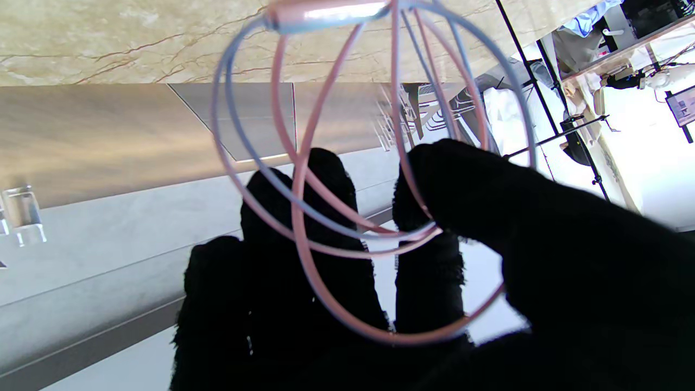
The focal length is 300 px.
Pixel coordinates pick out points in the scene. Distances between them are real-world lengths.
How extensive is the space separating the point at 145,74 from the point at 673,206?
3735 mm

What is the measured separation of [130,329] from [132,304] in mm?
28

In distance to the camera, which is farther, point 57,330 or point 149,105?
point 149,105

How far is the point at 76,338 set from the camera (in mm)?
306

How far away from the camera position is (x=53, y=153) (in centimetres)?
33.0

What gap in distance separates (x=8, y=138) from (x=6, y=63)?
0.283 ft

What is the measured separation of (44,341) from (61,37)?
0.970 ft

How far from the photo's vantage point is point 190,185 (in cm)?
41.5

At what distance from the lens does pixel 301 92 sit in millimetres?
552

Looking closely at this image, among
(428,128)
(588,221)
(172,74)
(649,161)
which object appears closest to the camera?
(588,221)

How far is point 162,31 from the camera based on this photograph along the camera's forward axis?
30.4 cm

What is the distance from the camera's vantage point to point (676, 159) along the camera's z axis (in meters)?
2.385

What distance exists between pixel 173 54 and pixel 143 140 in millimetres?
123

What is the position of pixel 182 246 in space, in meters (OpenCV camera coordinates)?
(-0.217, 0.068, 0.389)

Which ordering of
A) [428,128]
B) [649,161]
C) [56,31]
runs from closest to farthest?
[56,31]
[428,128]
[649,161]

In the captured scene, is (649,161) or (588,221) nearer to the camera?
(588,221)

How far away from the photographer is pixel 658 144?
2418 mm

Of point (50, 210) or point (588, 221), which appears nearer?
point (588, 221)

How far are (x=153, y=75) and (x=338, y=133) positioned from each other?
0.346 metres

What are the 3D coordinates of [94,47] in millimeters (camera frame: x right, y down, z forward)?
(-253, -148, 291)

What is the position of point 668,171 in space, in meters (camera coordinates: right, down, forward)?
(2.699, -0.203, 2.437)

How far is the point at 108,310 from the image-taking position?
0.327 m

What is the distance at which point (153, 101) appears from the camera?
0.404 metres
